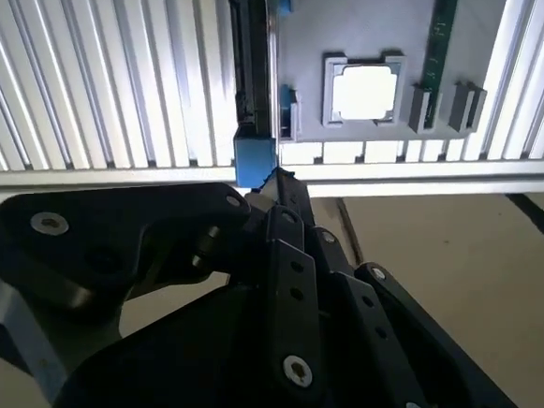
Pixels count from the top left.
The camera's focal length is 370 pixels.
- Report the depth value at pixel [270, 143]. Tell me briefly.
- 175 millimeters from the camera.
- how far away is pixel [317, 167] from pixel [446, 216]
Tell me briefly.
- Just about 1065 millimeters.
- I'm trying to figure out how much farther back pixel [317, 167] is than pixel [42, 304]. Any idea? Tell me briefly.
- 292 millimeters farther.
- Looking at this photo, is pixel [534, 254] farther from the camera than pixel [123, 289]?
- Yep.
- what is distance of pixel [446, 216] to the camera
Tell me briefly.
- Roughly 1264 millimeters.
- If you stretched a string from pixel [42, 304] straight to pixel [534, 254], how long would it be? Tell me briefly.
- About 1616 millimeters.
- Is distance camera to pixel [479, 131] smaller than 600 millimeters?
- Yep.
